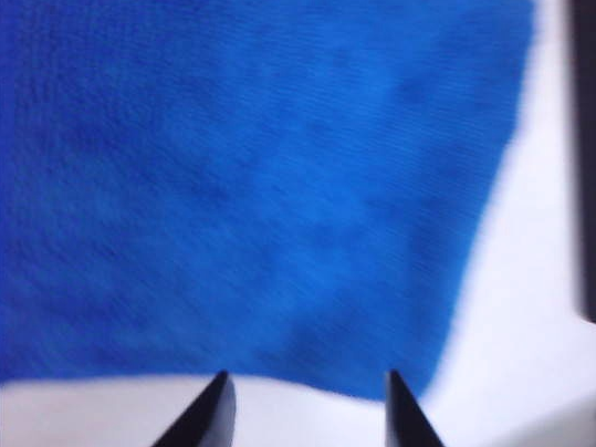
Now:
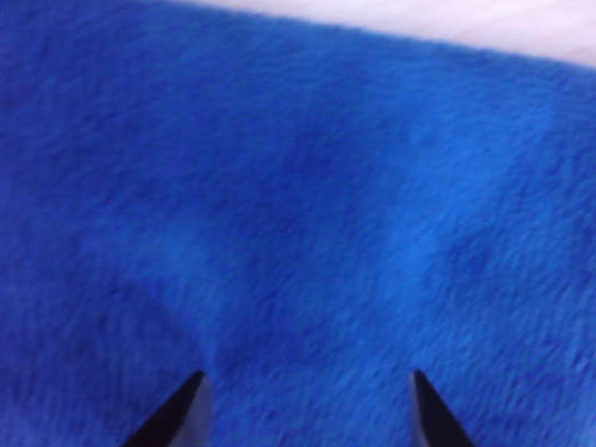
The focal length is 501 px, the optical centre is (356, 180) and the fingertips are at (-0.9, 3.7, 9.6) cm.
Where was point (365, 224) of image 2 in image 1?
[353, 59]
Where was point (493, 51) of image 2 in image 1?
out of view
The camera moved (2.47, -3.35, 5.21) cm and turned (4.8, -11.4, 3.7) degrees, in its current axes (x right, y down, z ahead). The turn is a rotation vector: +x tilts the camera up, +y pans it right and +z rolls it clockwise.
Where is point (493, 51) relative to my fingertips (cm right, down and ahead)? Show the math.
Match in image 1: out of view, so can't triangulate
Depth ≈ 10.9 cm
Right of the camera = (x - centre x) × depth / focal length = (493 - 356) × 10.9 / 501 = 3.0 cm
Down from the camera = (y - centre y) × depth / focal length = (51 - 180) × 10.9 / 501 = -2.8 cm
Offset = (right, down, depth) - fingertips = (3.0, -2.8, 10.9) - (-0.9, 3.7, 9.6) = (3.9, -6.5, 1.3) cm
Between the fingers? no
